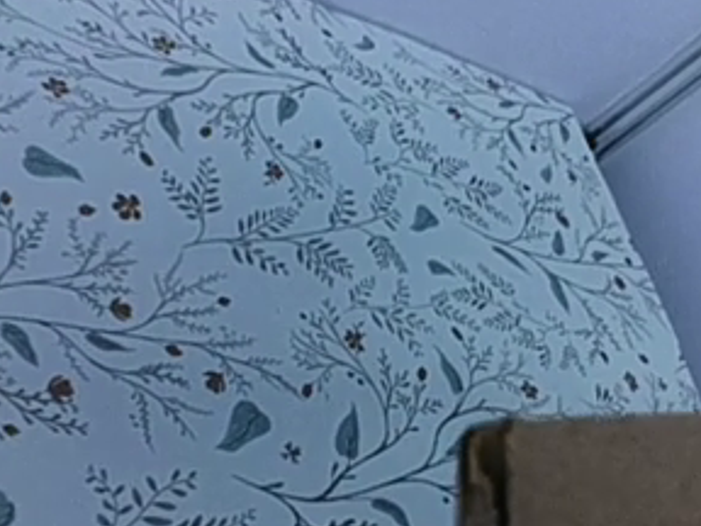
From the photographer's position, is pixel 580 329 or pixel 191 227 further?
pixel 580 329

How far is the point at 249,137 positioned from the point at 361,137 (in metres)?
0.098

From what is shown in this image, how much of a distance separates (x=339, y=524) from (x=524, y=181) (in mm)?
375

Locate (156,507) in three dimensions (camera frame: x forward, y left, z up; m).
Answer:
(0.334, 0.084, -0.100)

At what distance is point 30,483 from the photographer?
0.307 m

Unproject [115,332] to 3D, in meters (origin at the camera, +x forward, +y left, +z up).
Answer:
(0.370, 0.108, -0.030)

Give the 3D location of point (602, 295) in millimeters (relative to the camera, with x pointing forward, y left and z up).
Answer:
(646, -202, -25)

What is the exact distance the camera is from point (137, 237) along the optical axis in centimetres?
40.6

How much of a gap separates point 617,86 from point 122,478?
25.87 inches

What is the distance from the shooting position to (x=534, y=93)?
778mm

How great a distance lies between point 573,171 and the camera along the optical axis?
73.5cm

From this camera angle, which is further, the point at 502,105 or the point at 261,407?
the point at 502,105

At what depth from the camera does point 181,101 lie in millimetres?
478

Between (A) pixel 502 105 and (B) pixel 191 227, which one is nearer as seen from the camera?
(B) pixel 191 227

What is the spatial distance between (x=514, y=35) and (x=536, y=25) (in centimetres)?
2.1

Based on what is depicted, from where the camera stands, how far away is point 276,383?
0.408 metres

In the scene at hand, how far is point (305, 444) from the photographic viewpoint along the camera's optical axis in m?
0.399

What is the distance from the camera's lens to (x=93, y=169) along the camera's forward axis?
1.351ft

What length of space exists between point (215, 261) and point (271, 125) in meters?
0.122

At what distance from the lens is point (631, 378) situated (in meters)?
0.609

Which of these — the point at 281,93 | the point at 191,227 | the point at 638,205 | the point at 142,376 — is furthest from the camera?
the point at 638,205

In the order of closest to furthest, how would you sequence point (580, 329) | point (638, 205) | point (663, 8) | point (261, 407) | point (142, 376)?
1. point (142, 376)
2. point (261, 407)
3. point (580, 329)
4. point (663, 8)
5. point (638, 205)

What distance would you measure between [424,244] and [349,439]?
170 millimetres
